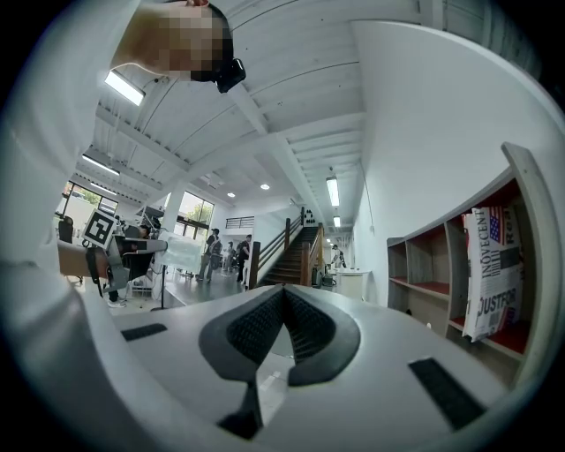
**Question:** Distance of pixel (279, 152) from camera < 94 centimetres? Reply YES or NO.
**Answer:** NO.

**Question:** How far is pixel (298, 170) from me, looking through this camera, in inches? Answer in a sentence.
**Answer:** The camera is separated from pixel (298, 170) by 93.1 inches.

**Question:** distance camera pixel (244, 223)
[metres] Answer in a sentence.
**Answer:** Pixel (244, 223) appears at a camera distance of 5.231 metres.

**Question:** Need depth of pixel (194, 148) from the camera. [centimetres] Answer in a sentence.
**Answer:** Pixel (194, 148) has a depth from the camera of 200.3 centimetres.

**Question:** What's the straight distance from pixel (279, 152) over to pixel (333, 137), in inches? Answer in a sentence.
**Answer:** The distance of pixel (279, 152) from pixel (333, 137) is about 32.8 inches.

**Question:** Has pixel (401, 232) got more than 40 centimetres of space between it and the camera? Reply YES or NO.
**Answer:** YES.

